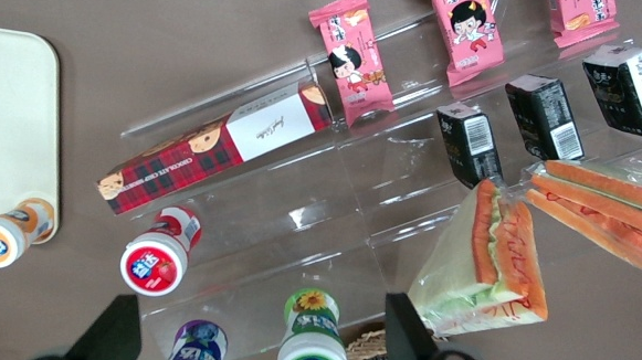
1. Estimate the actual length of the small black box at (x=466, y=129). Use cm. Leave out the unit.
7.1
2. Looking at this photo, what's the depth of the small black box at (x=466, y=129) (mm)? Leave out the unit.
354
